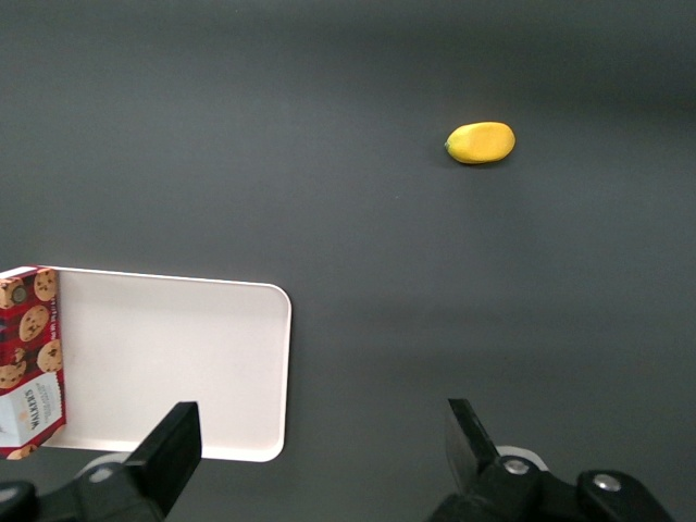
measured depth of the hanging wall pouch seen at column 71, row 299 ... No hanging wall pouch in view.
tray in frame ... Yes.
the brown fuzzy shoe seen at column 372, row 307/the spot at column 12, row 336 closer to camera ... No brown fuzzy shoe in view.
